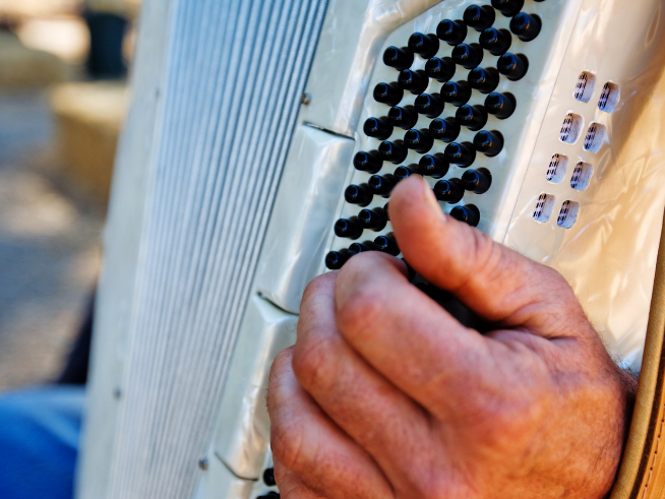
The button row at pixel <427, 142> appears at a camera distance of 29.3cm.
